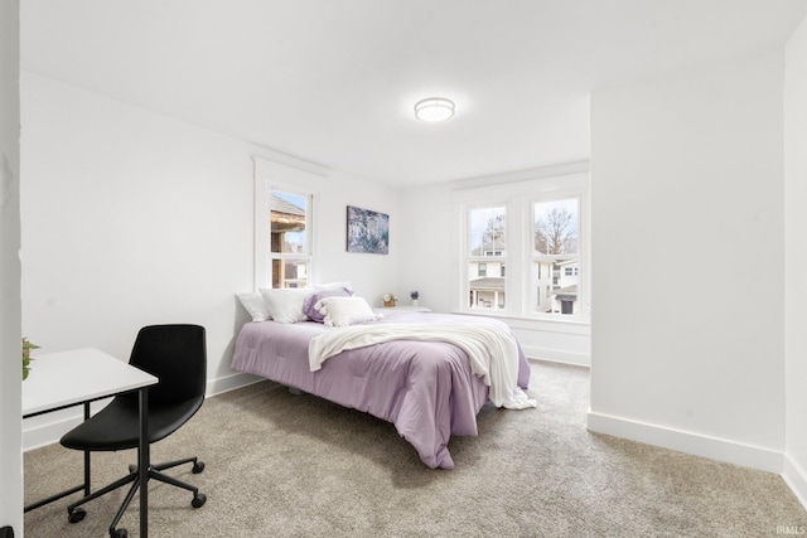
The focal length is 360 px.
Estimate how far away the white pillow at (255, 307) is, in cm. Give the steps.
Endpoints: (247, 292), (262, 321)
Actual size ≈ 31.8 cm
Apparent size = sqrt((262 - 247)^2 + (321 - 292)^2) = 33 px
Depth = focal length * actual size / apparent size = 360 * 31.8 / 33 = 346.9 cm
